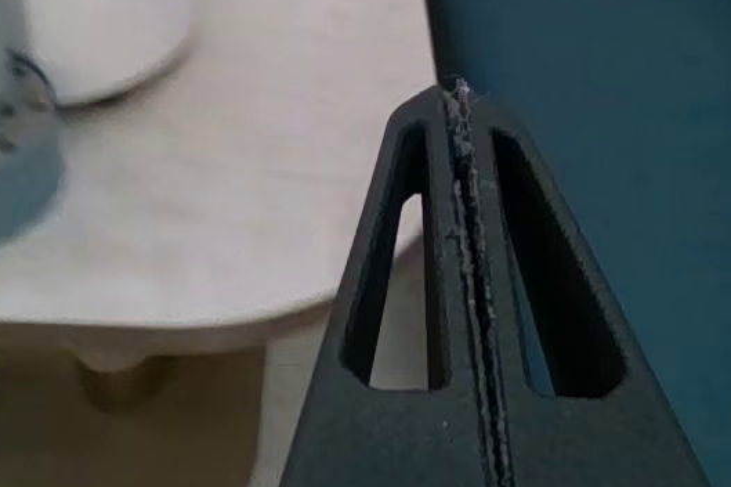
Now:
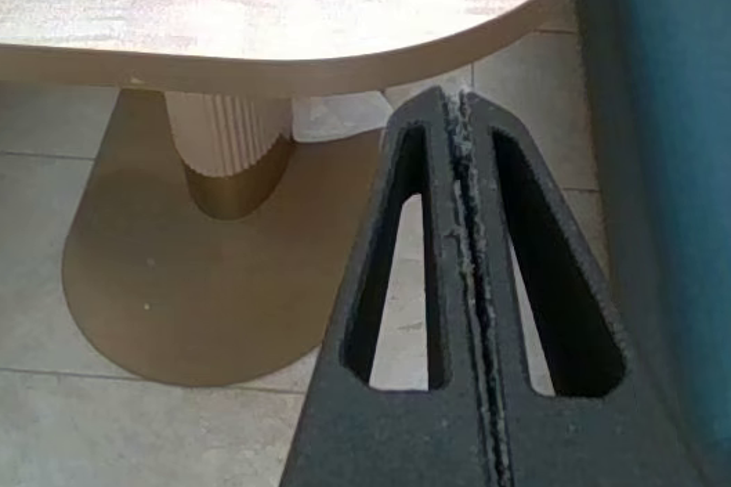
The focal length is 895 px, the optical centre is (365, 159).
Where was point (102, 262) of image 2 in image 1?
out of view
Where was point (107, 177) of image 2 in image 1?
out of view
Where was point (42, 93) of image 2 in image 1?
out of view
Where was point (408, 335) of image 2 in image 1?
out of view
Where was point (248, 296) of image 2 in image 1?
out of view
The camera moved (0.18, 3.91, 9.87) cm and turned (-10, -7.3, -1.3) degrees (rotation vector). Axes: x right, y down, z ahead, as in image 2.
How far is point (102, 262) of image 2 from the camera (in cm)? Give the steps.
Same point in image 1: out of view, so can't triangulate
Estimated depth ≈ 115.7 cm
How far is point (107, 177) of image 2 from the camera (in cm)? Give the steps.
Same point in image 1: out of view, so can't triangulate
Estimated depth ≈ 124.4 cm
